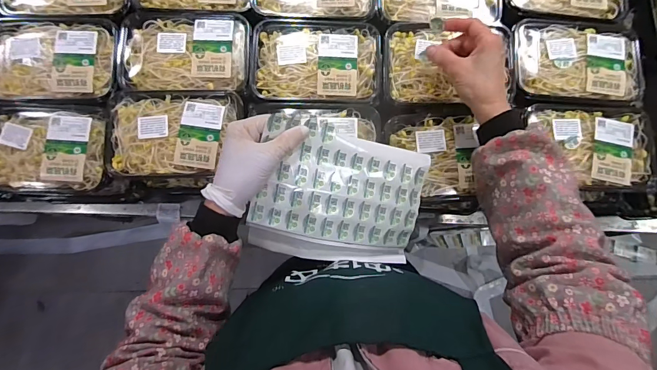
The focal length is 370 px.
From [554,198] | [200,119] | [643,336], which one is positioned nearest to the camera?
[643,336]

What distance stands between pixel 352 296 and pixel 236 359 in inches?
4.82

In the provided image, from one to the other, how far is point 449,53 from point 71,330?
1769 millimetres

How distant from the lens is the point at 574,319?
32.4 centimetres

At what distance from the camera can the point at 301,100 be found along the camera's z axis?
0.53 metres

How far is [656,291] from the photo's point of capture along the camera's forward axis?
152.3 cm

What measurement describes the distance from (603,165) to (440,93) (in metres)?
0.24

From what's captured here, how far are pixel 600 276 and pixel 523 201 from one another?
0.10 meters

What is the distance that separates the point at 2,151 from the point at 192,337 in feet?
1.25

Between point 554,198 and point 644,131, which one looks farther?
point 644,131

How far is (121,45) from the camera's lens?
0.53 metres

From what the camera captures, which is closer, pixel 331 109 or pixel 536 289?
pixel 536 289

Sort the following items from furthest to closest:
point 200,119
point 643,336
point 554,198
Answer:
1. point 200,119
2. point 554,198
3. point 643,336

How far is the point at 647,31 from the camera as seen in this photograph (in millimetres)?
573

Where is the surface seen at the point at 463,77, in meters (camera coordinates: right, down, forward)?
(0.162, -0.129, 0.449)

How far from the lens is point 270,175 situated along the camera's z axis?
42.7cm

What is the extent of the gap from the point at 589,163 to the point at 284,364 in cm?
48.6

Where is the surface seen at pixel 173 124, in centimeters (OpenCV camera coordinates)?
(-21.3, -8.3, 51.3)

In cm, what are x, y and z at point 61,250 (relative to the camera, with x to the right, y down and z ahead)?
(-102.7, 25.2, 143.7)

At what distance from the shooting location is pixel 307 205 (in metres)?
0.43

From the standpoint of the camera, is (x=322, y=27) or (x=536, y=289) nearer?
(x=536, y=289)

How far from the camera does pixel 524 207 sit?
0.42 metres

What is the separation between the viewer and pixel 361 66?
54.0 cm
